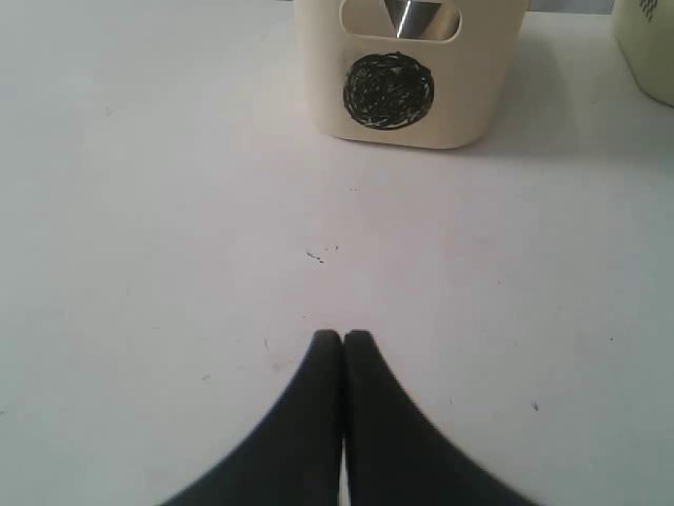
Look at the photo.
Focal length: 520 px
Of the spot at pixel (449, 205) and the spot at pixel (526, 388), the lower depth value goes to the spot at pixel (526, 388).
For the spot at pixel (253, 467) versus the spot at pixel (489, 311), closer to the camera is the spot at pixel (253, 467).
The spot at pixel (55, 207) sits 36.7 centimetres from the camera.
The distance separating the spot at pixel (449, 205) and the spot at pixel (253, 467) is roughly 32.5 centimetres.
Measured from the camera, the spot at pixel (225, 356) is 27.6 centimetres away.
